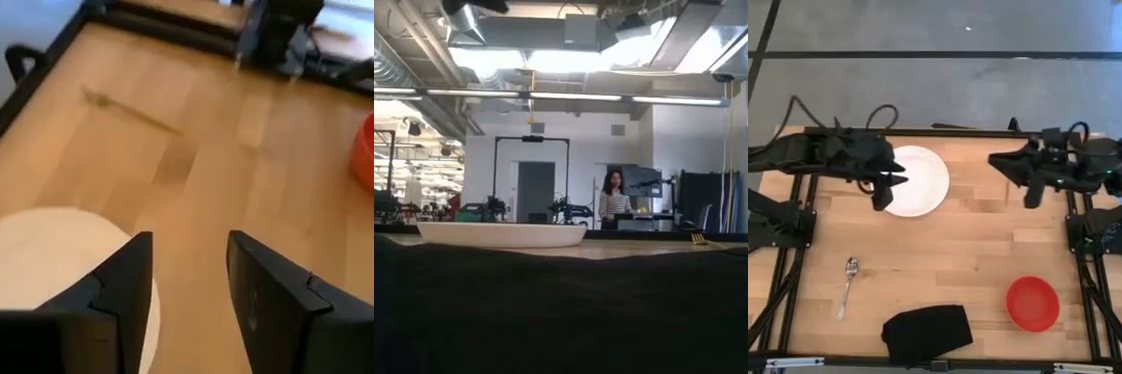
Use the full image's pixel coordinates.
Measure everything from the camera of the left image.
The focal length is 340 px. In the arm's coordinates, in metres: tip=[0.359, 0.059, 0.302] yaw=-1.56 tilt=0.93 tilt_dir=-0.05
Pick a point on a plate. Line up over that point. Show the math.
Plate: pixel (23, 275)
Going straight down, the gripper lands at: (151, 361)
Offset right in the picture ≈ -0.157 m
Offset up in the picture ≈ 0.093 m
Picture right, in the arm's axes = (cos(yaw), sin(yaw)) = (cos(-1.56), sin(-1.56)) = (0.011, -1.000)
Picture up, in the arm's axes = (-sin(yaw), cos(yaw)) = (1.000, 0.011)
Move = offset right * picture right + offset up * picture up = -0.157 * (0.011, -1.000) + 0.093 * (1.000, 0.011) = (0.091, 0.158) m
Goal = tip + move = (0.359, 0.059) + (0.091, 0.158) = (0.450, 0.217) m
Length of the move = sqrt(0.091^2 + 0.158^2) = 0.182 m
Lined up before moving (within 0.02 m)? 0.182 >= 0.02, so no
